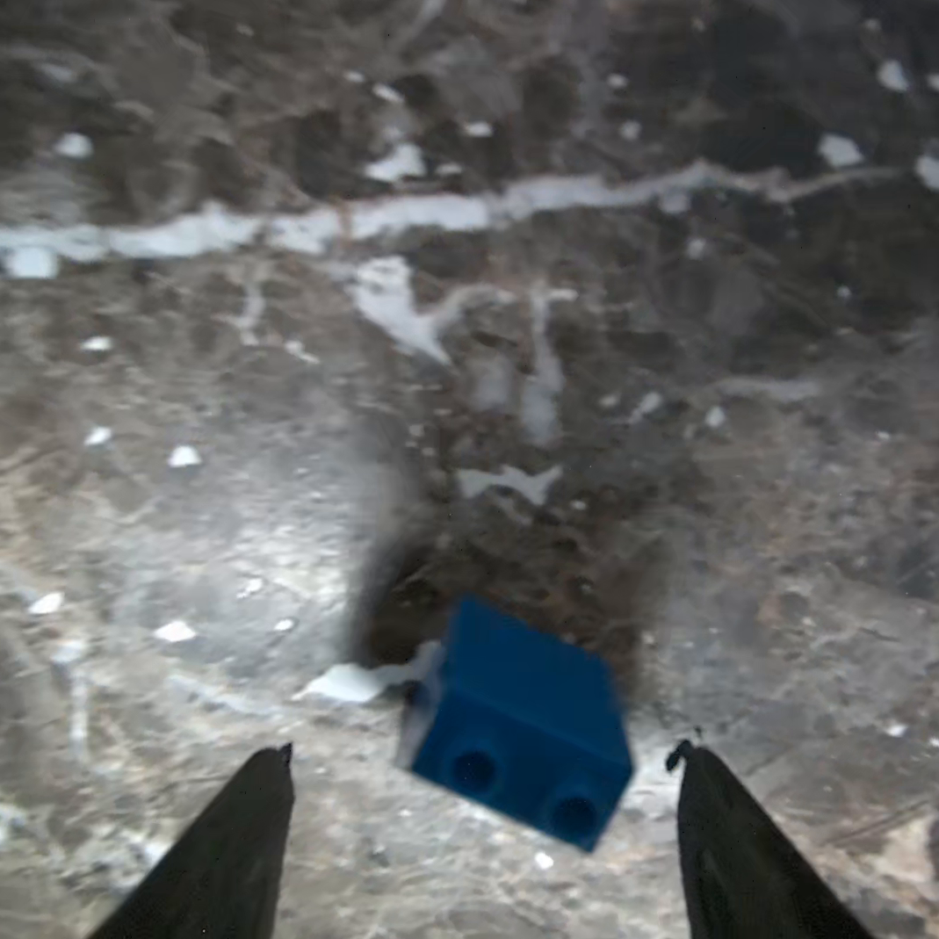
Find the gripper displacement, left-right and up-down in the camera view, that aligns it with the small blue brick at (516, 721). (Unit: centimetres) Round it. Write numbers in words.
Zero centimetres to the right and one centimetre up
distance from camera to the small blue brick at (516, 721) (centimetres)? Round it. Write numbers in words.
Nine centimetres
